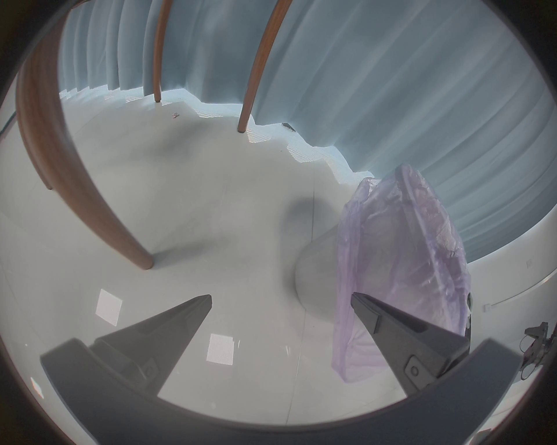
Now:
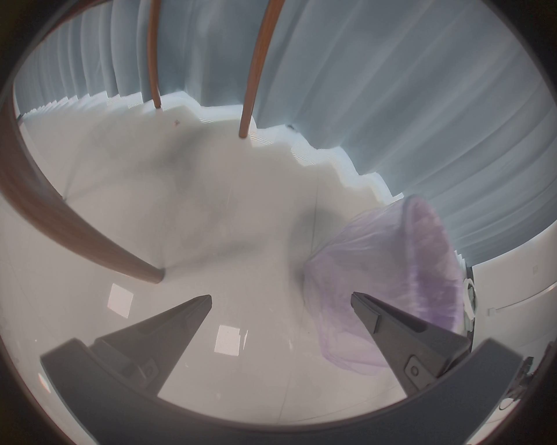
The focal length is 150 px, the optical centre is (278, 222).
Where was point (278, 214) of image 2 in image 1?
[275, 206]
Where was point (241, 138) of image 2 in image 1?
[239, 132]
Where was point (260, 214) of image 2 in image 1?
[257, 205]
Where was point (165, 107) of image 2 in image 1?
[165, 102]
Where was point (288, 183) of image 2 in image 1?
[285, 177]
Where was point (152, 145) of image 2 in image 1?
[149, 135]
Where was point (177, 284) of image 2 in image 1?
[168, 274]
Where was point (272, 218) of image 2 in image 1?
[269, 209]
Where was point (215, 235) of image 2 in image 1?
[210, 224]
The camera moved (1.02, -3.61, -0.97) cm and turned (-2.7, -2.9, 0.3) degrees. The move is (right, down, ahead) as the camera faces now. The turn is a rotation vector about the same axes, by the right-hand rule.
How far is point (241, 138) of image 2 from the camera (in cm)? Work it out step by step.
Match in image 1: (239, 132)
Lens distortion: too large to triangulate
Depth by eye ≈ 41.4 cm
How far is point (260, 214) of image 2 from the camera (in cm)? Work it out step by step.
Match in image 1: (257, 205)
Lens distortion: small
Corrected for the turn = (257, 205) rotated by (2.7, 2.9, -0.3) degrees = (264, 198)
Disparity in y = 198 - 214 = -16 px
Pixels from centre = 198 - 222 = -24 px
Depth = (focal length * move down - pixels from centre * move ahead) / disparity = (150 * (-3.61) - (-24) * (-0.97)) / (-16) = (-541.5 - 23.28) / (-16) = -564.78 / (-16) = 35.3 cm
